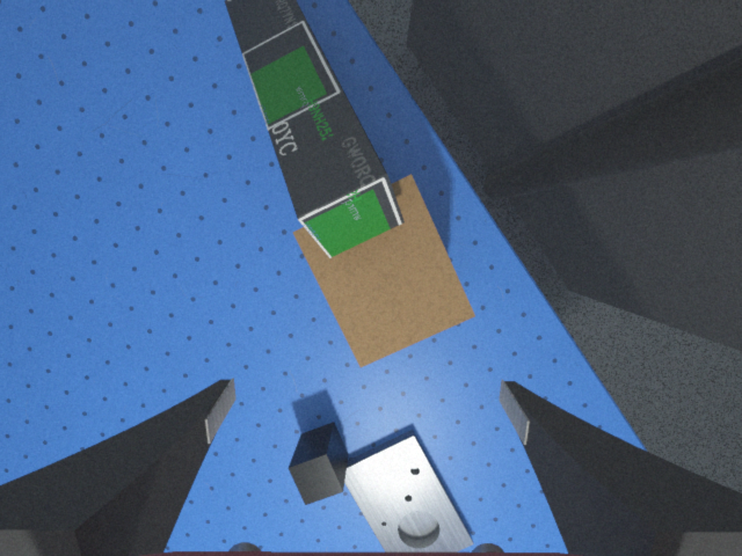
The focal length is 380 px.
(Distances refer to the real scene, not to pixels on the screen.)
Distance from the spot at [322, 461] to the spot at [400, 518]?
~10.6 centimetres
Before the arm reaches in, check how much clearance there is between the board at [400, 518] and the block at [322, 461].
~0.5 centimetres
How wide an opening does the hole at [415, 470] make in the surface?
~0.9 centimetres
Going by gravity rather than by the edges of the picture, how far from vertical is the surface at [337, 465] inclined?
~1°
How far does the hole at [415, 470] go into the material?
~0.6 centimetres
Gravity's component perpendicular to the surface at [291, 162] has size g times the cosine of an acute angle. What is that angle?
~34°
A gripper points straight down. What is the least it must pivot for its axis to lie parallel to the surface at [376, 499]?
~90°
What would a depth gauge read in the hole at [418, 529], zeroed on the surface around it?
~0.9 centimetres
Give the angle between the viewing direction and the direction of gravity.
~8°
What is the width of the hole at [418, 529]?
~3.7 centimetres
